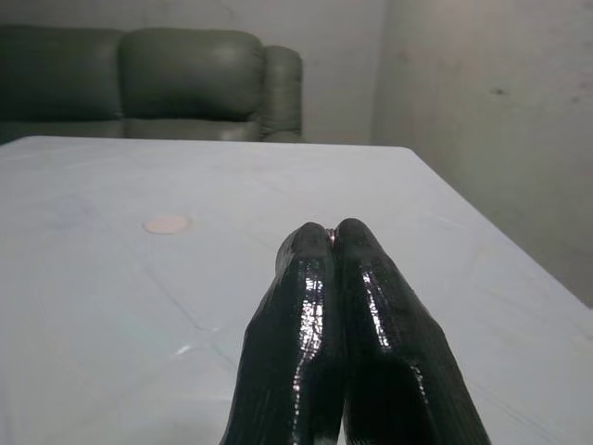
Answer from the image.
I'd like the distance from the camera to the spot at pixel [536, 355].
approx. 260 millimetres
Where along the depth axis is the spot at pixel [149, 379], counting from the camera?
approx. 229 millimetres
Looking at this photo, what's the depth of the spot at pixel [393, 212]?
approx. 481 millimetres
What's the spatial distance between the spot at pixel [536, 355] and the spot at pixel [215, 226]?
approx. 314 millimetres
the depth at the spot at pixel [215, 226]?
approx. 422 millimetres
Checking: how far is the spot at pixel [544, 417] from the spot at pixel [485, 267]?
approx. 173 millimetres
